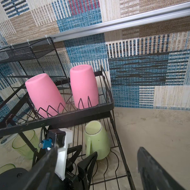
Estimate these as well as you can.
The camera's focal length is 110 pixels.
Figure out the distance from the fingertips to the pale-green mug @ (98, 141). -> The gap from the gripper tips to the pale-green mug @ (98, 141) is around 24.9 centimetres.
